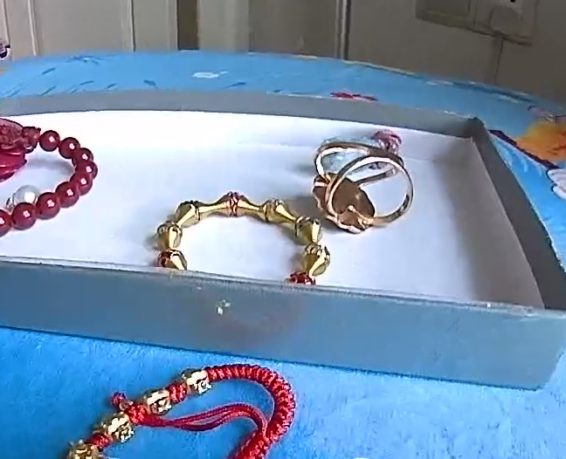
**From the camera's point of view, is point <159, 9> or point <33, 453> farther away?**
Point <159, 9>.

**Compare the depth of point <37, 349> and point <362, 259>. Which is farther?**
Point <362, 259>.

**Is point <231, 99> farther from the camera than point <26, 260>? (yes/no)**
Yes.

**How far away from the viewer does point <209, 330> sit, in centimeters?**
15.9 cm.

